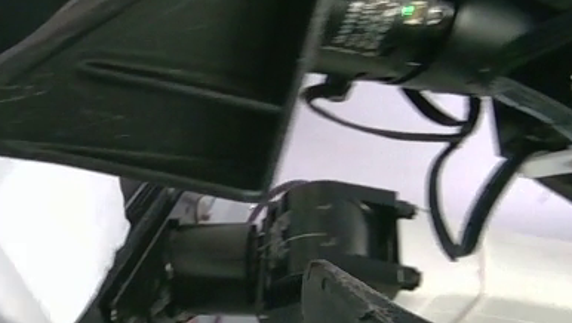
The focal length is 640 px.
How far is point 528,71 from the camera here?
25.3cm

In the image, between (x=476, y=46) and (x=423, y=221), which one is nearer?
(x=476, y=46)

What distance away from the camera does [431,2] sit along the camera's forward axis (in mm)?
218

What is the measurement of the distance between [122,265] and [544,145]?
22.3 cm

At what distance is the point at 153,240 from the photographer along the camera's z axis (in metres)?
0.396

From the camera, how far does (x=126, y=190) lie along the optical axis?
1.255 ft

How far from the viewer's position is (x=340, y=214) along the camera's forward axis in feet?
1.265

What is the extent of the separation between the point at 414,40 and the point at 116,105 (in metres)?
0.111

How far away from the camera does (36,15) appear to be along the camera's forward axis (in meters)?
0.220

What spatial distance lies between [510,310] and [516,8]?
21.2 centimetres

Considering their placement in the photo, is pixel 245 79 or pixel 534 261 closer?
pixel 245 79

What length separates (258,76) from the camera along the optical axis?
159 mm

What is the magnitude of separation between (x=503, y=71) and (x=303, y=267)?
6.58 inches

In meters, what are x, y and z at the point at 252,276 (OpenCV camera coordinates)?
(-0.021, 0.071, 0.395)

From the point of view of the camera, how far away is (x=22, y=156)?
144 millimetres

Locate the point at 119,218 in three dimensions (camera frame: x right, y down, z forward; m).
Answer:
(-0.098, 0.033, 0.364)

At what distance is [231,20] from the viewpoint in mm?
154

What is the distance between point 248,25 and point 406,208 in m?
0.264

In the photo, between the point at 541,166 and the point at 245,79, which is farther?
the point at 541,166

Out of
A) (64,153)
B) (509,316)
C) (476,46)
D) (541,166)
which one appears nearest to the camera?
(64,153)

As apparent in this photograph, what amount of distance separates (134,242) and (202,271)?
0.157ft

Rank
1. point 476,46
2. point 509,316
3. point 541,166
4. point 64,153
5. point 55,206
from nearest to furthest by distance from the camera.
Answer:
point 64,153
point 476,46
point 541,166
point 55,206
point 509,316

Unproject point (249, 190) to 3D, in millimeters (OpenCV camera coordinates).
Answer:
(-9, 7, 159)
